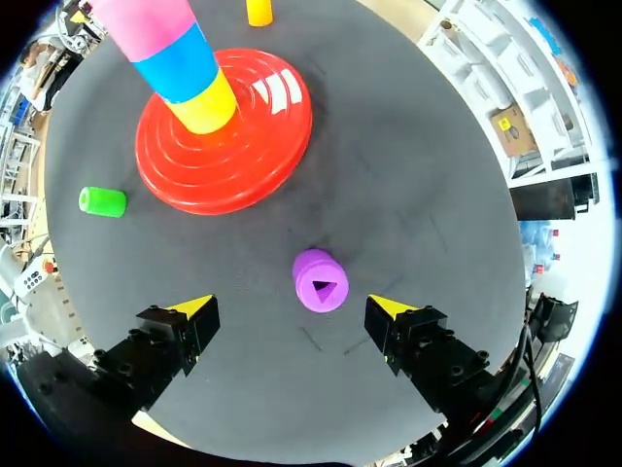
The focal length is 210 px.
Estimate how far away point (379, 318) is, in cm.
8.6
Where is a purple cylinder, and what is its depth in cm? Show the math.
Pixel: (321, 279)
Edges: (295, 285), (345, 275)
Apparent size = √((345 − 295)² + (285 − 275)²) = 51 px
Actual size ≈ 2.9 cm
Depth = focal length × actual size / apparent size = 210 × 2.9 / 51 = 11.9 cm
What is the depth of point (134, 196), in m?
0.160
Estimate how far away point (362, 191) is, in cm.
16.6
